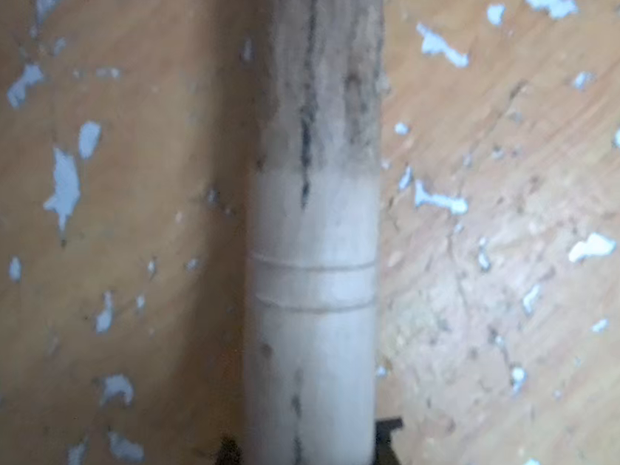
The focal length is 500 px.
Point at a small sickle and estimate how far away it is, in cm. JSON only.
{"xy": [318, 49], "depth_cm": 7.9}
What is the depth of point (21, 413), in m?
0.101
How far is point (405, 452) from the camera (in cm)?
10.7
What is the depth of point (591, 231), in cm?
10.6
